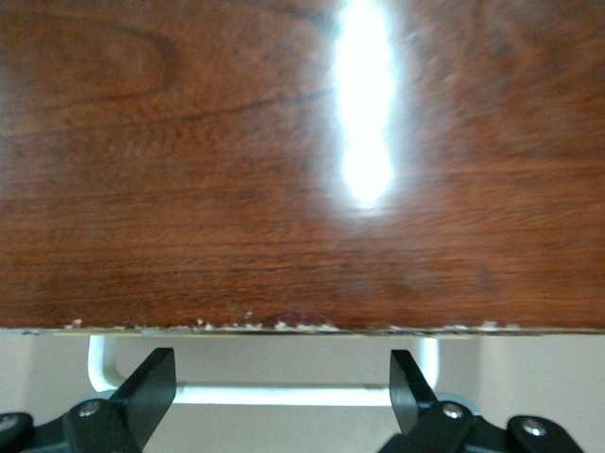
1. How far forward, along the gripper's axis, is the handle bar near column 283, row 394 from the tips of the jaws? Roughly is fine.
6 millimetres along the approach axis.
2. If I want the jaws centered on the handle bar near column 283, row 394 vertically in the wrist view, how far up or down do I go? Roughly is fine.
Estimate: 16 millimetres down.
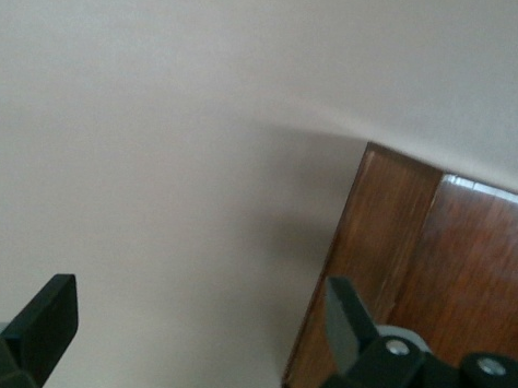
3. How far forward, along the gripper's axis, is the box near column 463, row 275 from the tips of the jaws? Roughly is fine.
159 millimetres along the approach axis.
